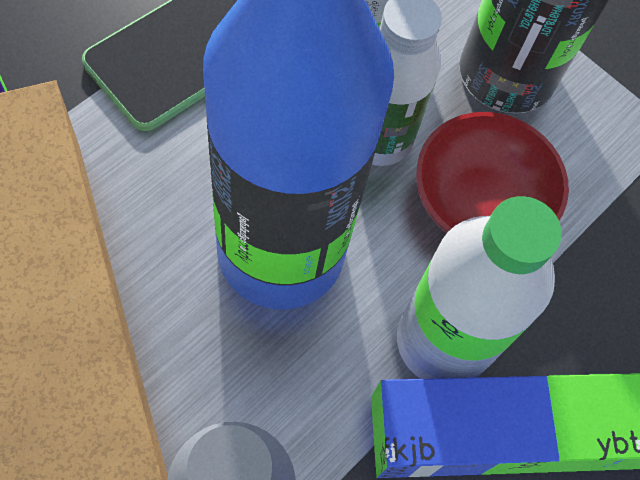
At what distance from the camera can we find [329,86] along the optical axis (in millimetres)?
310

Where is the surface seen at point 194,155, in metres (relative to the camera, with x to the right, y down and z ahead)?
(-0.078, -0.052, 0.533)

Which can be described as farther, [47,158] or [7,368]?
[47,158]

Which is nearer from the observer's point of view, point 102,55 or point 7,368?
point 7,368

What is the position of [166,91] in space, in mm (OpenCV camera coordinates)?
(-96, -93, 540)

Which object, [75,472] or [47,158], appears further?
[47,158]

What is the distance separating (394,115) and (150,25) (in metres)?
0.182

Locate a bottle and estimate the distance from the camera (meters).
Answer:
[480, 290], 0.376 meters

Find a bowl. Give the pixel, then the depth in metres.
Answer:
(487, 168), 0.541 metres

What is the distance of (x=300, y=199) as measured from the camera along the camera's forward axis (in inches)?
14.39

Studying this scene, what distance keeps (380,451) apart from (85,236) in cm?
18.7

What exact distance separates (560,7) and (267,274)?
0.694 feet

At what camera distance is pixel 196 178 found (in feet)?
1.728

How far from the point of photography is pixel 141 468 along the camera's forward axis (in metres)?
0.386

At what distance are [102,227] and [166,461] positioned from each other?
0.468 feet

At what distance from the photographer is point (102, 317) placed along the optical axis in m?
0.412

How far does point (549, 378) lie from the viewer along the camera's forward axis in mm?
453

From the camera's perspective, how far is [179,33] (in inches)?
21.96

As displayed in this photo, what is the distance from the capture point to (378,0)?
0.522m
